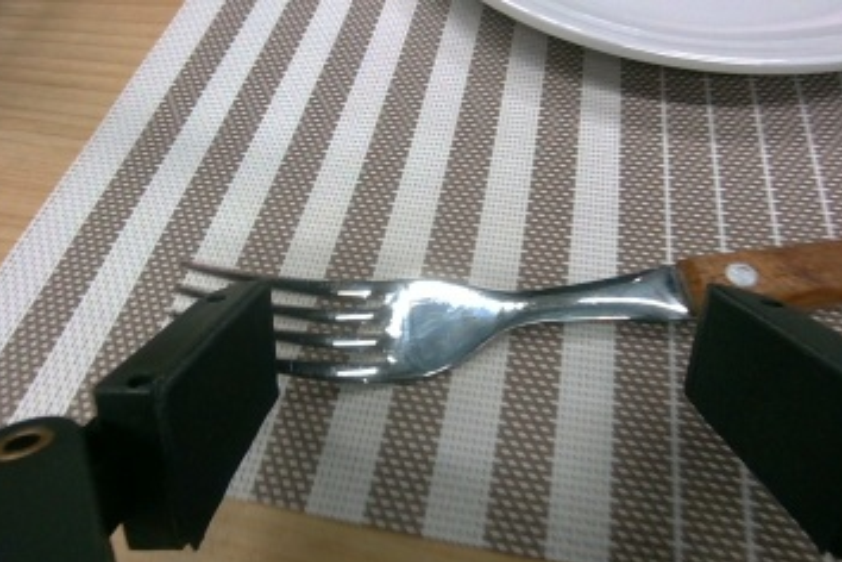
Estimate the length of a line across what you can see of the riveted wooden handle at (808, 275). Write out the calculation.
Actual span ≈ 1.3 cm
Endpoints: (805, 243), (811, 305)
Apparent span = √((811 − 805)² + (305 − 243)²) = 62 px
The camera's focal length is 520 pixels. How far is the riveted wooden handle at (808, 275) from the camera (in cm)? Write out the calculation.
Depth = focal length × actual span ÷ apparent span = 520 × 1.3 ÷ 62 = 10.9 cm
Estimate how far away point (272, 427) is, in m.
0.106
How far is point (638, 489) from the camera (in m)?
0.097
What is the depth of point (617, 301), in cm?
11.3
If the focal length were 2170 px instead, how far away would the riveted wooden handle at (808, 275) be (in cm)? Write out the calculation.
Depth = focal length × actual span ÷ apparent span = 2170 × 1.3 ÷ 62 = 45.5 cm
